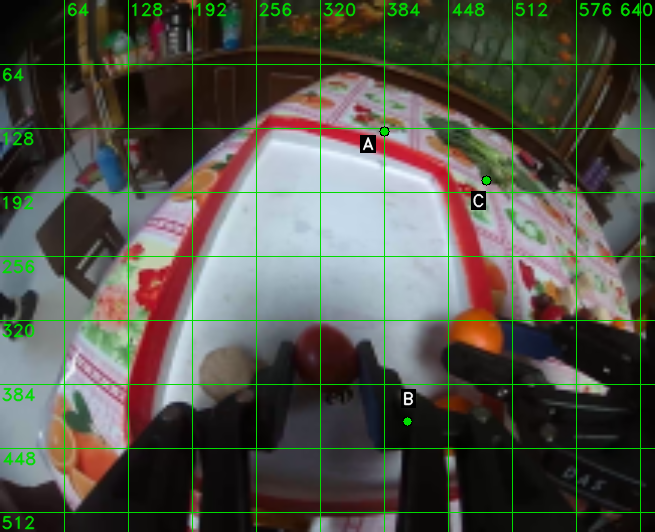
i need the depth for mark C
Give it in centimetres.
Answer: 29.6 cm
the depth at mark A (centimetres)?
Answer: 30.6 cm
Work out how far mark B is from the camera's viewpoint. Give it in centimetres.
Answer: 6.7 cm
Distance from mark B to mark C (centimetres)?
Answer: 37.1 cm
